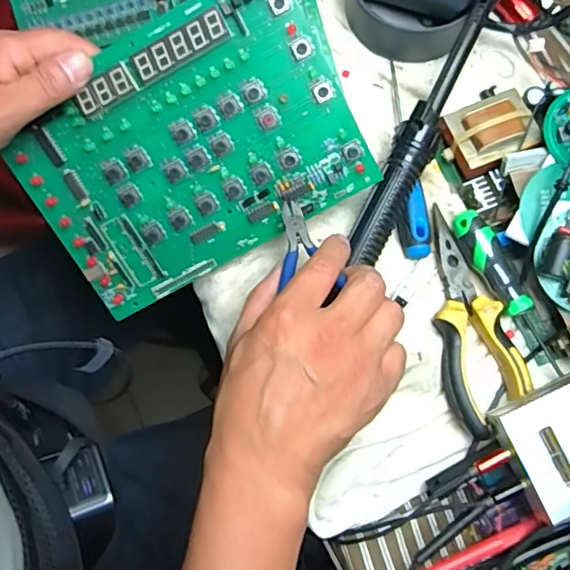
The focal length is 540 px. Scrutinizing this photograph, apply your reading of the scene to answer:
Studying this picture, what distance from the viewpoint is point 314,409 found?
29.2 centimetres

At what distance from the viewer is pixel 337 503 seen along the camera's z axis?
359mm

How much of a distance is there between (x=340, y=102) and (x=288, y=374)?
7.13 inches

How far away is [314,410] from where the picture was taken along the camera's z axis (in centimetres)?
29.2

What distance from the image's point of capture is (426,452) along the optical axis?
36.6 cm

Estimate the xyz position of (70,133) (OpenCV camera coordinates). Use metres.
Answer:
(-0.142, -0.101, 0.354)

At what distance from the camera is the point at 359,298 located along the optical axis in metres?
0.305

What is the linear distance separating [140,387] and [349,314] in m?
0.782

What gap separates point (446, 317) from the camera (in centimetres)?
36.2

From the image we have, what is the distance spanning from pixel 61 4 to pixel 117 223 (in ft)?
0.615

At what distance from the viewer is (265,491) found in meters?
0.288

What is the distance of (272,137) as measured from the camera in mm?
360

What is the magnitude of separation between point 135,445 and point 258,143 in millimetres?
340

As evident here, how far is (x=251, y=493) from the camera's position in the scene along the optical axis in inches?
11.33

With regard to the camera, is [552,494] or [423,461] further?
[423,461]

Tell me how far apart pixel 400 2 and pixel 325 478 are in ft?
1.137

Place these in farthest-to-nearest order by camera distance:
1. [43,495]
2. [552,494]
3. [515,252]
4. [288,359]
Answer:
1. [515,252]
2. [43,495]
3. [552,494]
4. [288,359]

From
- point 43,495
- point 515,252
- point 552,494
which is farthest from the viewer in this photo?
point 515,252

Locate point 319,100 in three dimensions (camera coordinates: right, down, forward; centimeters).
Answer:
(2.3, -12.1, 34.9)

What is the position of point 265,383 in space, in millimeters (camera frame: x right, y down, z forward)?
(-10, 52, 292)

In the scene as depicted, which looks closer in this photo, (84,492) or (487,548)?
(487,548)

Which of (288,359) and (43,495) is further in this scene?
(43,495)

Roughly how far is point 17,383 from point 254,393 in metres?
0.237
